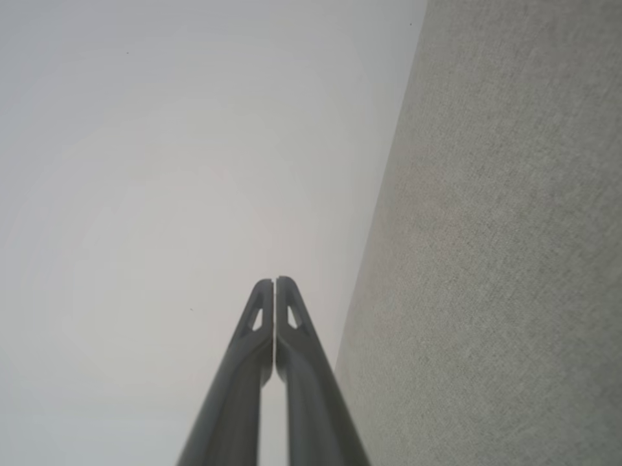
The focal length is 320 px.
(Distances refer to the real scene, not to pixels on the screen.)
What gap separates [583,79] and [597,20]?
0.024m

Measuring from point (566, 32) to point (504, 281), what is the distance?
12.5cm

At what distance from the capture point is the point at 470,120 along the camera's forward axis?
0.227 metres

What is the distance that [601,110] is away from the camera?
5.57 inches

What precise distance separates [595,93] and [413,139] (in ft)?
0.577

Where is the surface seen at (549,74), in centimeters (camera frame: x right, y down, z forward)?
(11.6, -7.8, 16.7)

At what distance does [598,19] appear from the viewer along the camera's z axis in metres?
0.141

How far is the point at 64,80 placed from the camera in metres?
0.402

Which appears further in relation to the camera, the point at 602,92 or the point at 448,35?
the point at 448,35

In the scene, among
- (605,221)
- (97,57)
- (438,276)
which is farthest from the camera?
(97,57)

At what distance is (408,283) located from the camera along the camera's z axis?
1.002 feet

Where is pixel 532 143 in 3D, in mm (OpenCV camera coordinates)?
(113, -46, 176)

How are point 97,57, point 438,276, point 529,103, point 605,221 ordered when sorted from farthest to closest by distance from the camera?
point 97,57, point 438,276, point 529,103, point 605,221

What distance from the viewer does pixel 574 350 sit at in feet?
0.500

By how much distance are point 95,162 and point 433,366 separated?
518mm

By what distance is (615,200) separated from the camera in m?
0.136

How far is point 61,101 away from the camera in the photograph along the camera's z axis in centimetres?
41.2

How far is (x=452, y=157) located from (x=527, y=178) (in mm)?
74

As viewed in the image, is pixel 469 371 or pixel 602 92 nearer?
pixel 602 92

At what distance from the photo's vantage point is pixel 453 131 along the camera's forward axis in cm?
24.7

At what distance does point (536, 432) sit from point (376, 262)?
239 mm

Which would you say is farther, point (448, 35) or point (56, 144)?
point (56, 144)

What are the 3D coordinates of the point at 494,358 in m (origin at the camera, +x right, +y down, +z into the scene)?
(0.106, 0.073, 0.199)
